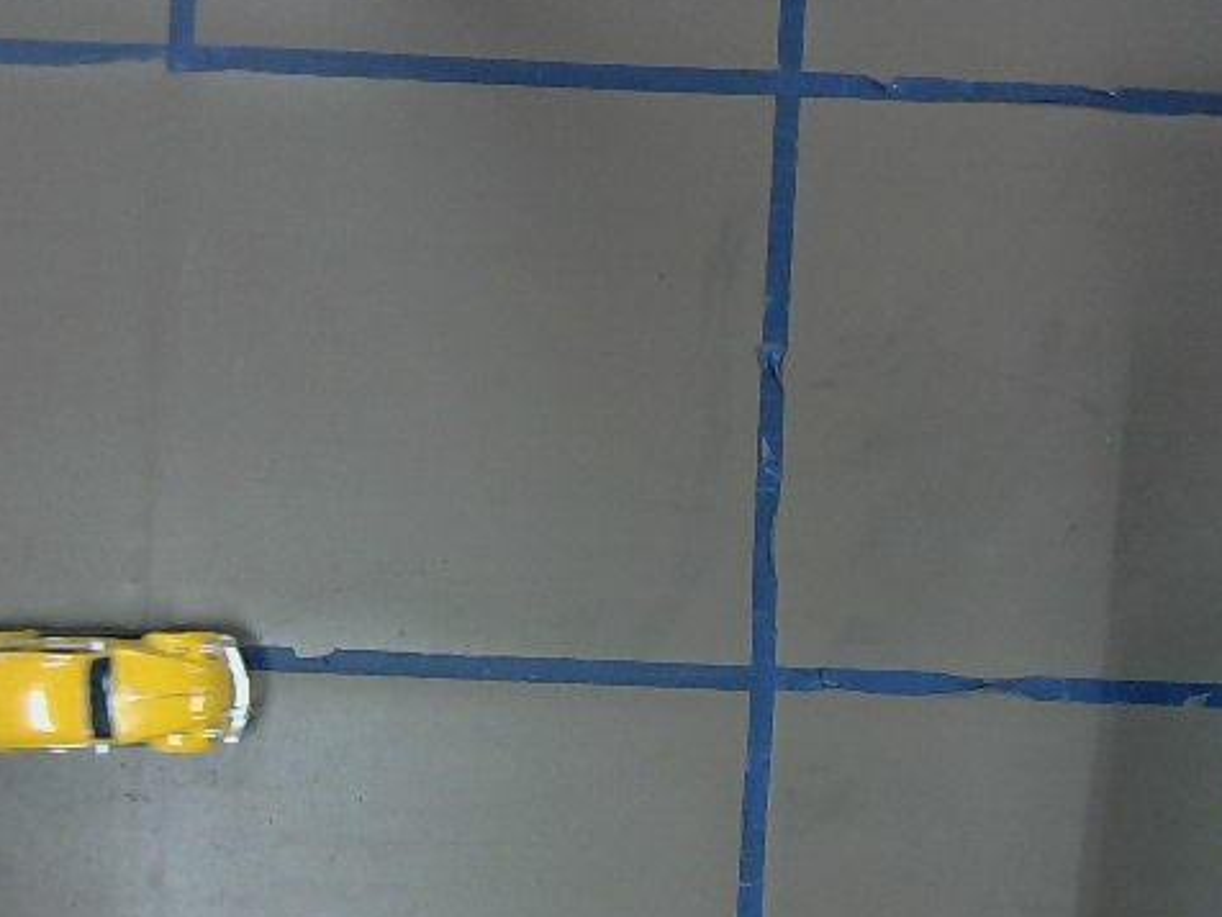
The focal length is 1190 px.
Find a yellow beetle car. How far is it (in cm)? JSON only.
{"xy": [26, 689], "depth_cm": 45.4}
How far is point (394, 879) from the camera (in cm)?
49.1
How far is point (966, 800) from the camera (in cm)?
49.2
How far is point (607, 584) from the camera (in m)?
0.486
